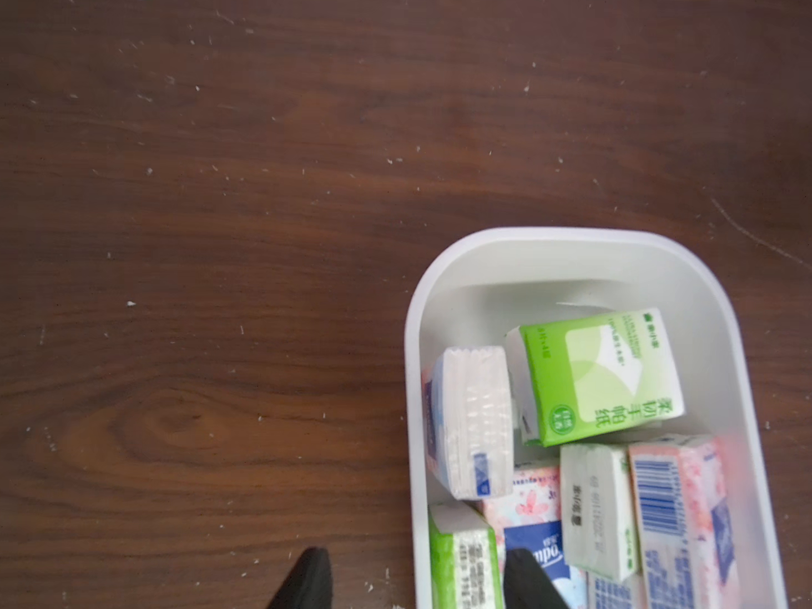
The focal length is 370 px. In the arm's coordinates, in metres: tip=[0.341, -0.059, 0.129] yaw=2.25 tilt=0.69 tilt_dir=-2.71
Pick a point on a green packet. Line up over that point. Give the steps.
Green packet: pixel (600, 377)
Where the gripper would land: (384, 485)
Error right in the picture ≈ 0.093 m
Error up in the picture ≈ 0.051 m
Picture right, in the arm's axes = (cos(yaw), sin(yaw)) = (cos(2.25), sin(2.25)) = (-0.628, 0.778)
Picture up, in the arm's axes = (-sin(yaw), cos(yaw)) = (-0.778, -0.628)
Move = error right × picture right + error up × picture up = 0.093 × (-0.628, 0.778) + 0.051 × (-0.778, -0.628) = (-0.098, 0.040) m
Target = tip + move = (0.341, -0.059) + (-0.098, 0.040) = (0.243, -0.019) m
Length of the move = √((-0.098)² + 0.040²) = 0.106 m
Lined up before the move (within 0.02 m)? 0.106 ≥ 0.02, so no
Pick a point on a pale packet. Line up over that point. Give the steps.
Pale packet: pixel (469, 421)
Where the gripper would land: (384, 485)
Error right in the picture ≈ 0.023 m
Error up in the picture ≈ 0.032 m
Picture right, in the arm's axes = (cos(yaw), sin(yaw)) = (cos(2.25), sin(2.25)) = (-0.628, 0.778)
Picture up, in the arm's axes = (-sin(yaw), cos(yaw)) = (-0.778, -0.628)
Move = error right × picture right + error up × picture up = 0.023 × (-0.628, 0.778) + 0.032 × (-0.778, -0.628) = (-0.039, -0.002) m
Target = tip + move = (0.341, -0.059) + (-0.039, -0.002) = (0.302, -0.061) m
Length of the move = √((-0.039)² + (-0.002)²) = 0.039 m
Lined up before the move (within 0.02 m)? 0.039 ≥ 0.02, so no
